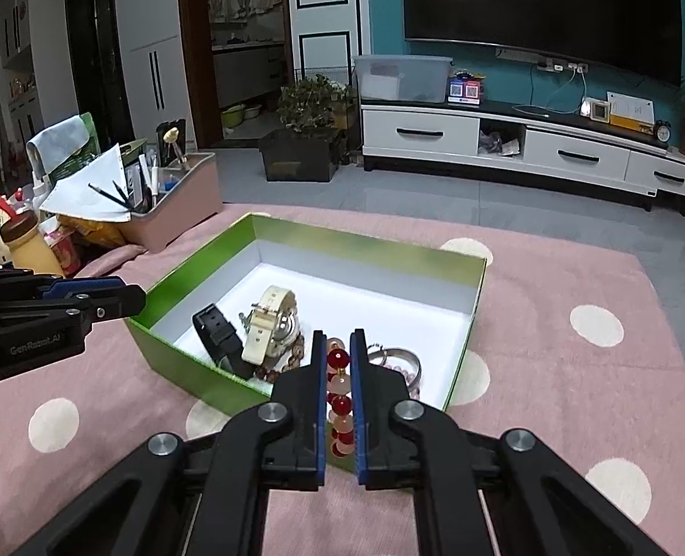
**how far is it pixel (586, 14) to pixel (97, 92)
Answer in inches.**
169.8 in

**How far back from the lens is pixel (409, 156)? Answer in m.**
1.769 m

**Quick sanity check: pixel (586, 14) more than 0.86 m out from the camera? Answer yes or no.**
yes

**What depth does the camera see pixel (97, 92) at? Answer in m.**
2.822 m

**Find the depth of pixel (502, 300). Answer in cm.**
37.9 cm

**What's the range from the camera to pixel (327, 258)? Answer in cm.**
40.3 cm

